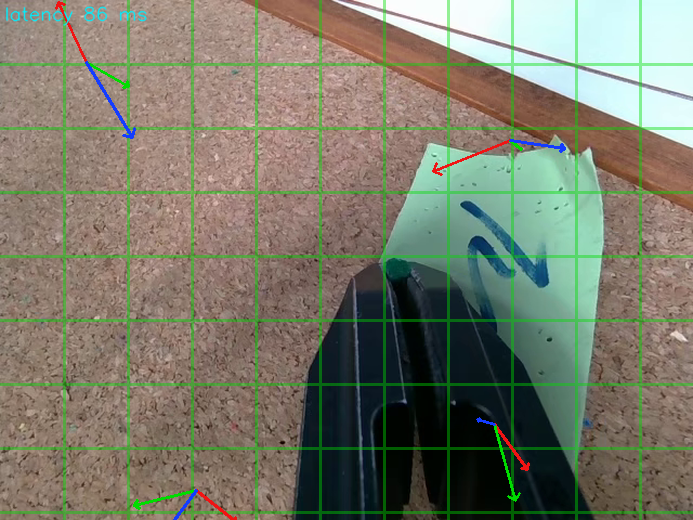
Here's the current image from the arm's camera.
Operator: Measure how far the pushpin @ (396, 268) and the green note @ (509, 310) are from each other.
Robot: 29mm
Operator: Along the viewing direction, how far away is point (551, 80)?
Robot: 148mm
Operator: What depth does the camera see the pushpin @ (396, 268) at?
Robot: 98mm
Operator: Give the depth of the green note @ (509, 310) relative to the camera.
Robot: 101mm
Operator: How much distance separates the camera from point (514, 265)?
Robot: 106mm
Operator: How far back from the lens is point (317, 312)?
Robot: 107mm
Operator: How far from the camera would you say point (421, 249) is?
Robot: 112mm
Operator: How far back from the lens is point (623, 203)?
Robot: 114mm
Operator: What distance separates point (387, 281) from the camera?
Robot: 89mm
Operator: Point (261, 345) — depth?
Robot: 104mm
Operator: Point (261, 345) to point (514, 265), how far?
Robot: 66mm
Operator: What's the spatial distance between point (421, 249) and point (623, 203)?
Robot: 56mm
